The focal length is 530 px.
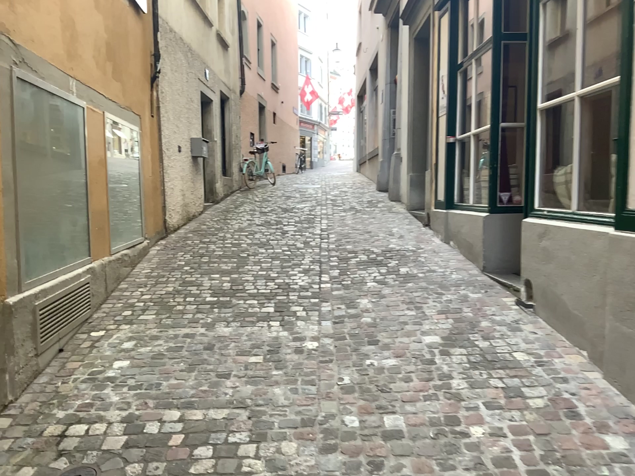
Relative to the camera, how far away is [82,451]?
92.8 inches

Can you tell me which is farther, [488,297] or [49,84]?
[488,297]

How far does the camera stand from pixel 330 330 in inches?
144

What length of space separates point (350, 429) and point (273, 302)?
1892 millimetres

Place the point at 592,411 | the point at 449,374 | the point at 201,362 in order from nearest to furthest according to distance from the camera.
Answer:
the point at 592,411
the point at 449,374
the point at 201,362

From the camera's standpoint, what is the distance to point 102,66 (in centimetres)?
450

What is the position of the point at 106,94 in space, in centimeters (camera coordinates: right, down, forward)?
(-179, -126, 461)

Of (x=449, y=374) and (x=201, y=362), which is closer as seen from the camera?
(x=449, y=374)

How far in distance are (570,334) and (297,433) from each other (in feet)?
6.11

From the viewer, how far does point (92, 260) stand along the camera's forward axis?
4102mm

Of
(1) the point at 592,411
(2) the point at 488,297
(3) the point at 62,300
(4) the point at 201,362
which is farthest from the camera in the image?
(2) the point at 488,297

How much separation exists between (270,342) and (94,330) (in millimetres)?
1303

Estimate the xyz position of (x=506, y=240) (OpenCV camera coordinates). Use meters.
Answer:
(1.67, 0.02, 4.55)

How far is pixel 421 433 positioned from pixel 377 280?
2433mm

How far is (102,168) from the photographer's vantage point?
441 centimetres

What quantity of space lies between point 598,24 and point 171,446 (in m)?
3.70

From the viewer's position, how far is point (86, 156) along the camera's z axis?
13.5 feet

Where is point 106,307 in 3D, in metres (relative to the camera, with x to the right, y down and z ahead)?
(-1.64, 0.55, 4.23)

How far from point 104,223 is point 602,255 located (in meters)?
3.66

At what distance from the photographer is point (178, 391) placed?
9.37 feet

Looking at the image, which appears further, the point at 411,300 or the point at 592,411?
the point at 411,300

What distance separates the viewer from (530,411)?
2.50 meters

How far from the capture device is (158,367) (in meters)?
3.16
